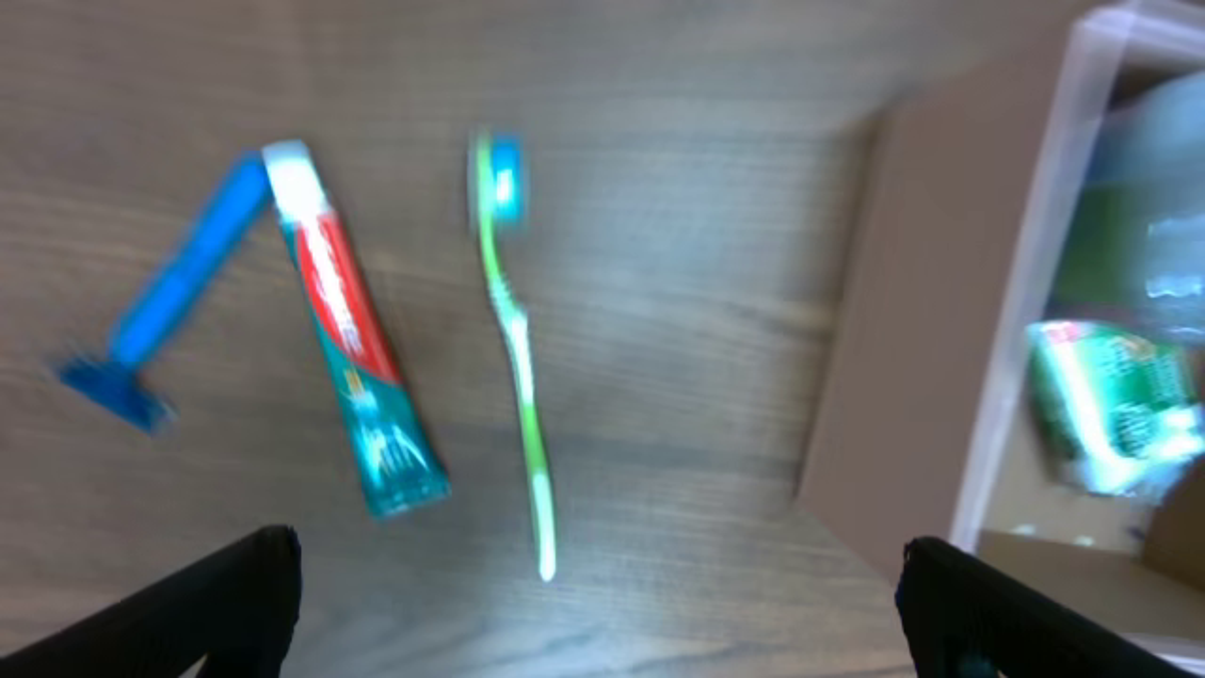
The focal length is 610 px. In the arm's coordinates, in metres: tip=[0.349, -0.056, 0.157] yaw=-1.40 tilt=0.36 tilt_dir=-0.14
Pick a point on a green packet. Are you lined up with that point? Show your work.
Green packet: at (1119, 407)
Spot straight below the gripper: (557, 372)
Error right in the image: about 0.242 m
Error up in the image: about -0.012 m
Image right, in the arm's axes = (cos(yaw), sin(yaw)) = (cos(-1.40), sin(-1.40)) = (0.170, -0.985)
Image up, in the arm's axes = (-sin(yaw), cos(yaw)) = (0.985, 0.170)
Move = error right * image right + error up * image up = 0.242 * (0.170, -0.985) + (-0.012) * (0.985, 0.170) = (0.029, -0.240) m
Target = tip + move = (0.349, -0.056) + (0.029, -0.240) = (0.378, -0.296) m
Length of the move = sqrt(0.029^2 + (-0.240)^2) = 0.242 m
Lined up (within 0.02 m)? 0.242 >= 0.02, so no
